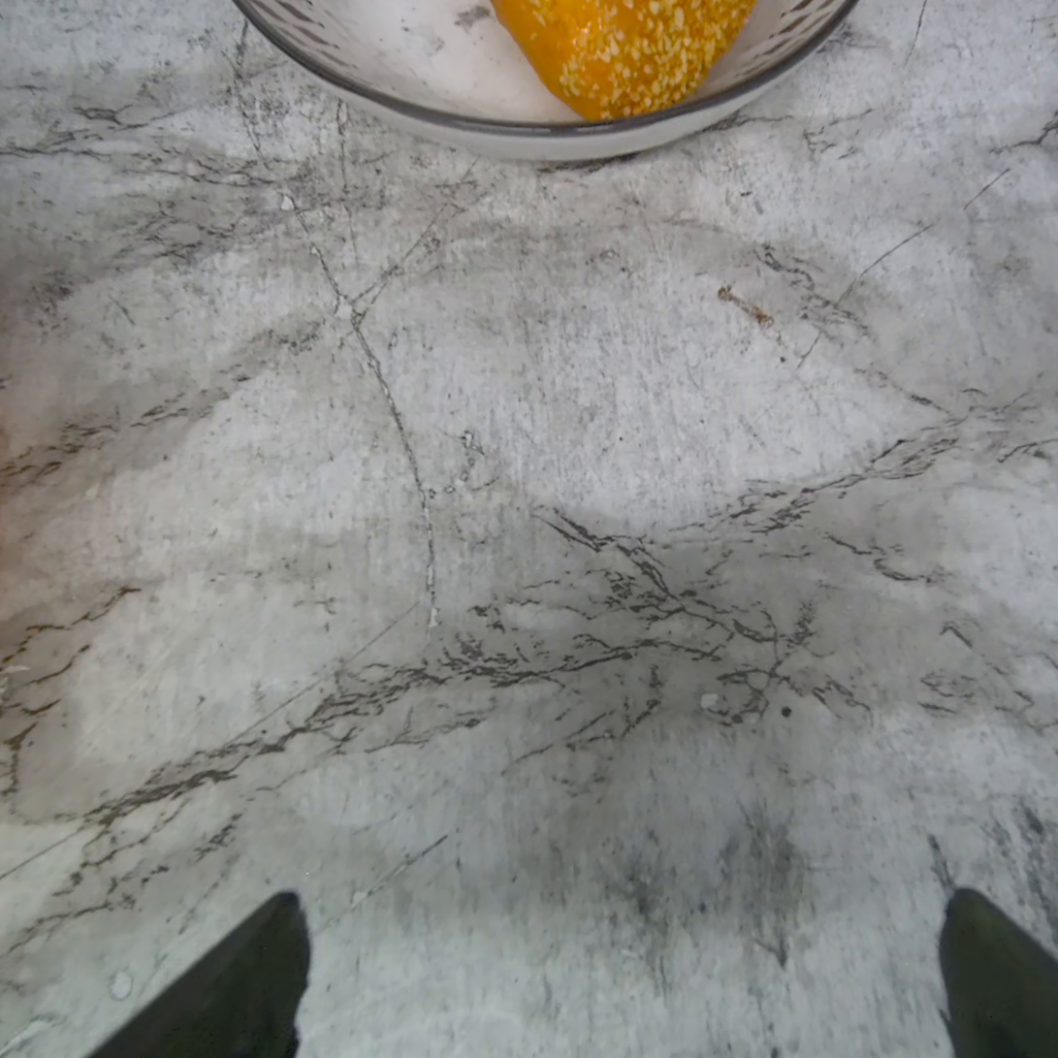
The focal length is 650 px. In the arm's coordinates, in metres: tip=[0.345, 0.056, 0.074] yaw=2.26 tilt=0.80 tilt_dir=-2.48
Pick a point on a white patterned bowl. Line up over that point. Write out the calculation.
White patterned bowl: pixel (421, 62)
Where the gripper would land: (622, 889)
Error right in the picture ≈ -0.069 m
Error up in the picture ≈ 0.231 m
Picture right, in the arm's axes = (cos(yaw), sin(yaw)) = (cos(2.26), sin(2.26)) = (-0.636, 0.772)
Picture up, in the arm's axes = (-sin(yaw), cos(yaw)) = (-0.772, -0.636)
Move = error right × picture right + error up × picture up = -0.069 × (-0.636, 0.772) + 0.231 × (-0.772, -0.636) = (-0.134, -0.200) m
Target = tip + move = (0.345, 0.056) + (-0.134, -0.200) = (0.211, -0.144) m
Distance to move = √((-0.134)² + (-0.200)²) = 0.241 m
Lined up already (within 0.02 m)? 0.241 ≥ 0.02, so no
